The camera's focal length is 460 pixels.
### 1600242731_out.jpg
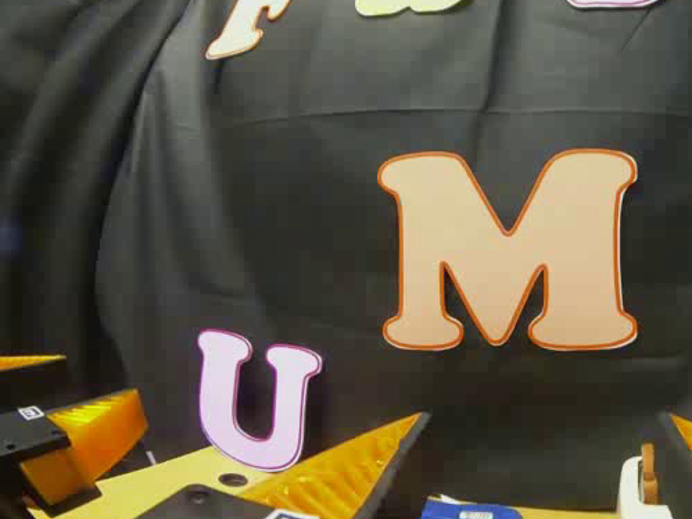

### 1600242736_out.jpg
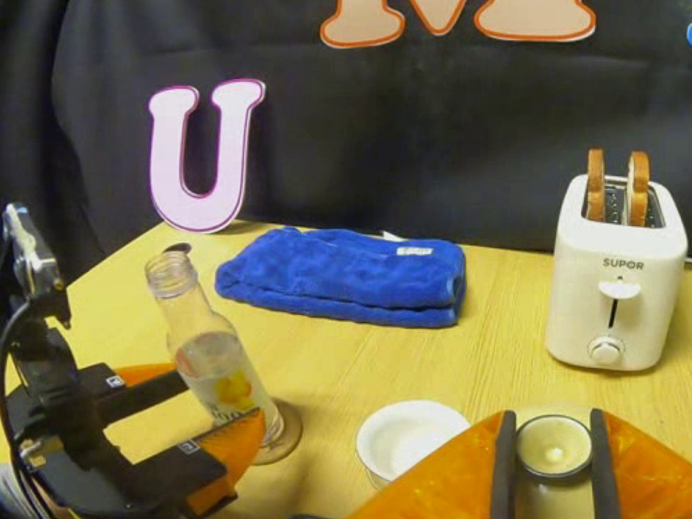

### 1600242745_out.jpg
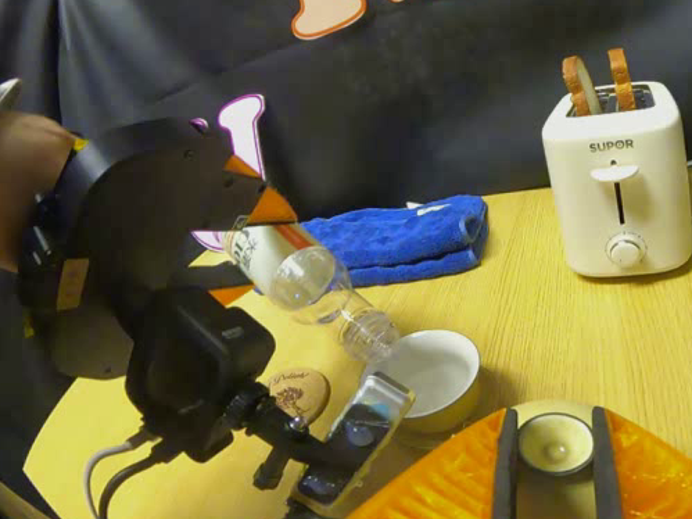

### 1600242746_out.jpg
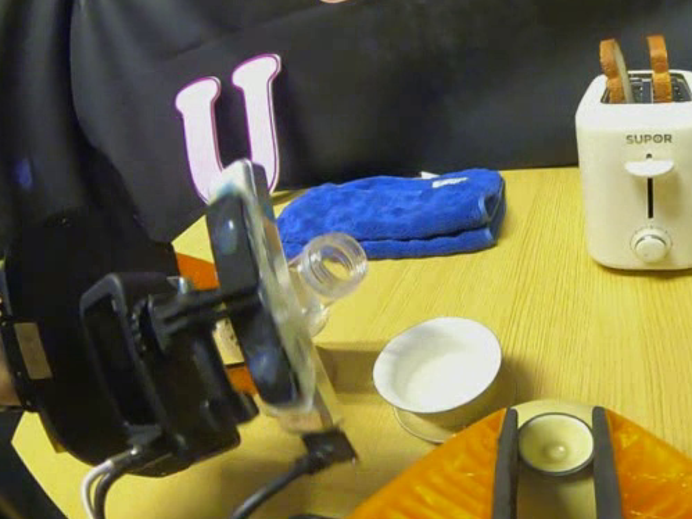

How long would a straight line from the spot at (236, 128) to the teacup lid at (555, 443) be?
Approximately 843mm.

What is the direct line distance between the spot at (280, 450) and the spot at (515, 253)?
Approximately 324mm.

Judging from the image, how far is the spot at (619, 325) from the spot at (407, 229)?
Approximately 274mm.

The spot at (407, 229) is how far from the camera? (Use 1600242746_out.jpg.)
Approximately 514mm.

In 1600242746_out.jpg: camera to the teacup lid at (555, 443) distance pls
Approximately 121mm.

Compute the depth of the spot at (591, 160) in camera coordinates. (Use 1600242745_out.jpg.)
Approximately 301mm.

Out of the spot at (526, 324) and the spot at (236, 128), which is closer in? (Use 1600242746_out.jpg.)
The spot at (526, 324).

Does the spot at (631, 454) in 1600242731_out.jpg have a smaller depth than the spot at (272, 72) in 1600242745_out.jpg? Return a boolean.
True

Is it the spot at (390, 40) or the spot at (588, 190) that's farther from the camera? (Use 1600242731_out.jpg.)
The spot at (390, 40).

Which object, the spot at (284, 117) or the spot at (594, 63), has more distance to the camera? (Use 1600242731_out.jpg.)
The spot at (284, 117).

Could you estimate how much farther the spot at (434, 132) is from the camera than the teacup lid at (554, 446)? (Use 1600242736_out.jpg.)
Approximately 503mm.

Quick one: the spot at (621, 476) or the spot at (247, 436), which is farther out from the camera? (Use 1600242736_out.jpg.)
The spot at (247, 436).

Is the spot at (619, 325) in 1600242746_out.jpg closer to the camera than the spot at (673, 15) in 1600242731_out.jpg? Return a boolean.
True

